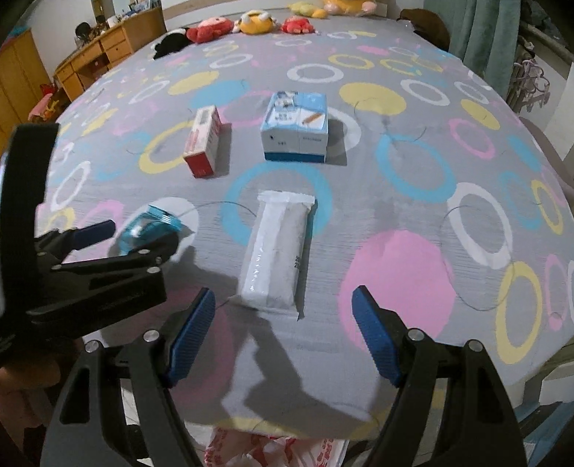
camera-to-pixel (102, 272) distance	9.4 cm
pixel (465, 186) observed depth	19.9 cm
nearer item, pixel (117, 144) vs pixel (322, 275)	Pixel (322, 275)
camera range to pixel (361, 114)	26.6 cm
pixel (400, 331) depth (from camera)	7.7 cm
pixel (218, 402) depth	12.5 cm
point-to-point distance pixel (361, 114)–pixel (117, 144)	38.9 cm
